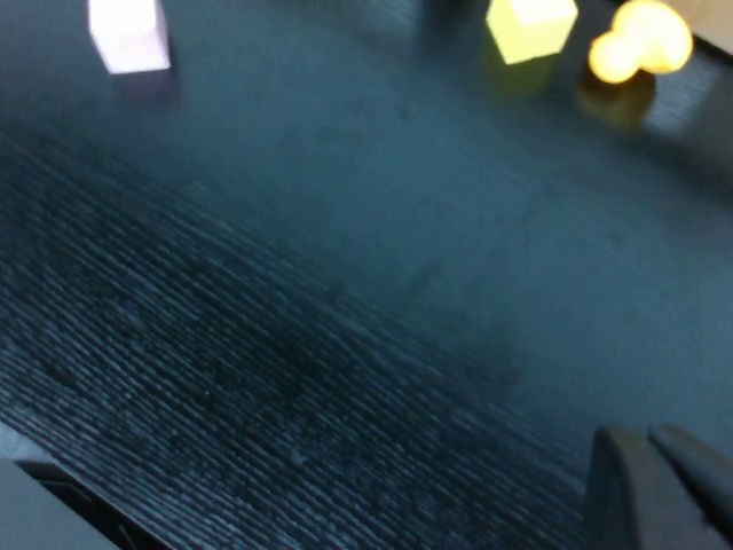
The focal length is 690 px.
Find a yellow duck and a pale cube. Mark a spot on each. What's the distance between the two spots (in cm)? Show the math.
Yellow duck: pixel (647, 39), depth ≈ 40.3 cm
Pale cube: pixel (128, 31), depth ≈ 37.9 cm
Offset in the image plane ≈ 29.0 cm
Depth offset = 40.3 − 37.9 = 2.4 cm
Total distance = √(offset in the image plane² + depth offset²) = √(29.0² + 2.4²) = 29.1 cm
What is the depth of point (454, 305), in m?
0.38
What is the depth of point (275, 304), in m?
0.37
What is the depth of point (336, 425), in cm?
35.5
